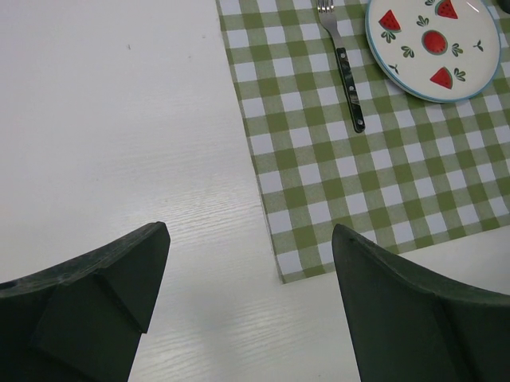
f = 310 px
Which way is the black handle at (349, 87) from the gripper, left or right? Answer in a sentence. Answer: Measured against the claw, the black handle at (349, 87) lies right.
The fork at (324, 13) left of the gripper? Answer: Nope.
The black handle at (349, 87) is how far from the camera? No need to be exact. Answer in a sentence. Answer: From the viewpoint of this photo, the black handle at (349, 87) is 0.40 m away.
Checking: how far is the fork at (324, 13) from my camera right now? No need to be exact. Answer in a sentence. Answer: The picture puts the fork at (324, 13) at a depth of 0.42 m.
